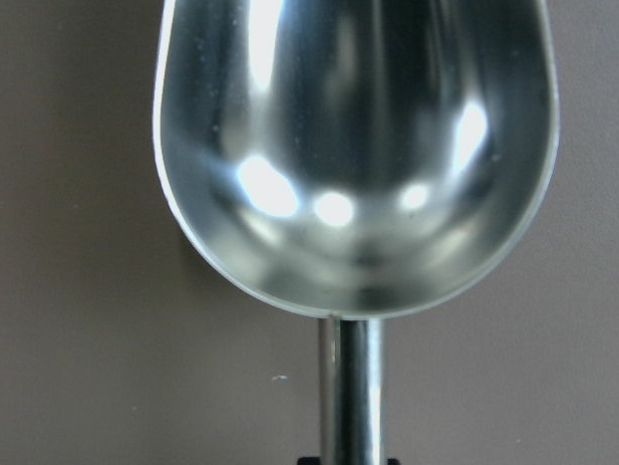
Estimate the camera's range to the surface at [155, 253]. Spell it out.
Answer: seventeen centimetres
Report the depth value at the surface at [155, 287]. Spell it out.
Answer: seventeen centimetres
What is the range offset of the surface at [104, 230] behind the surface at [316, 225]? Spell it out.
Answer: four centimetres
How far is the surface at [144, 299] from me, looking through this camera? Spell it out.
Answer: seventeen centimetres
How distant is the surface at [316, 225] from the surface at [155, 253]? Spell it out.
Answer: seven centimetres
The surface at [131, 113] is how far from the camera? Spell it out.
Answer: sixteen centimetres
What's the depth of the surface at [460, 375] in this frame? Spell it out.
Answer: eighteen centimetres
